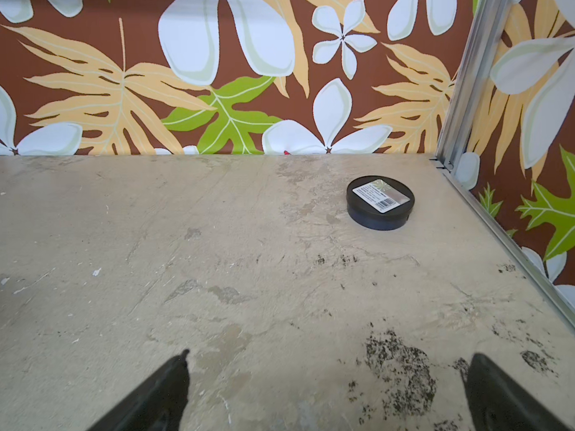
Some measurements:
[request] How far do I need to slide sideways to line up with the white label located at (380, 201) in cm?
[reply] The lateral offset of the white label located at (380, 201) from the gripper fingertips is 6.2 centimeters to the right.
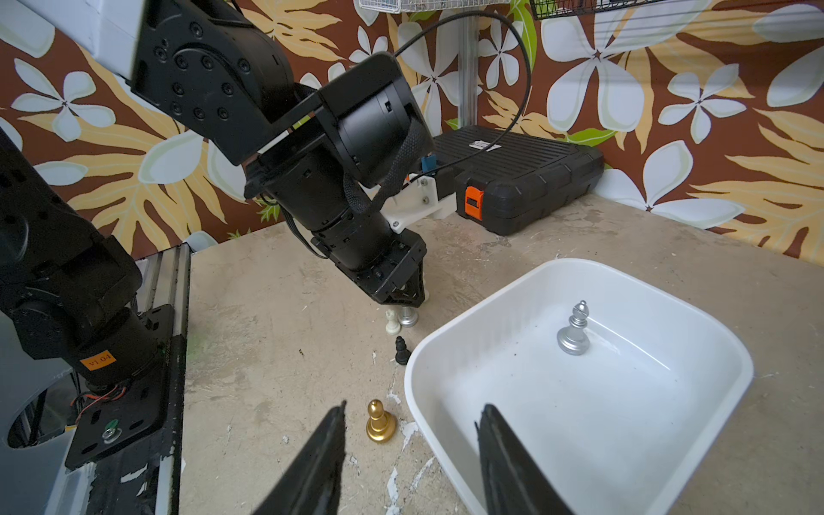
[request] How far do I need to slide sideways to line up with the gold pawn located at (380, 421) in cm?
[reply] The lateral offset of the gold pawn located at (380, 421) from the gripper fingertips is 2.7 centimeters to the left.
